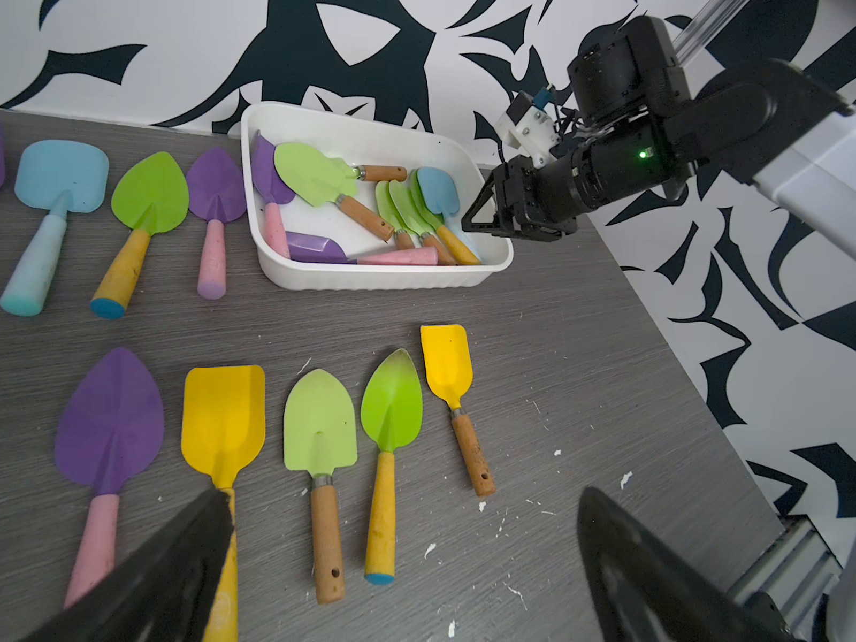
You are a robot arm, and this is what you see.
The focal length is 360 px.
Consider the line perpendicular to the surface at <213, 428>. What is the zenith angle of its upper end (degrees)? 11°
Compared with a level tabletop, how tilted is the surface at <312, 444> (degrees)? 2°
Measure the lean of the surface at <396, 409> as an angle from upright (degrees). 83°
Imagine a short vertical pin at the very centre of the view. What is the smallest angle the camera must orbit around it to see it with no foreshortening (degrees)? 50°
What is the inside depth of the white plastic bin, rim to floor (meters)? 0.066 meters
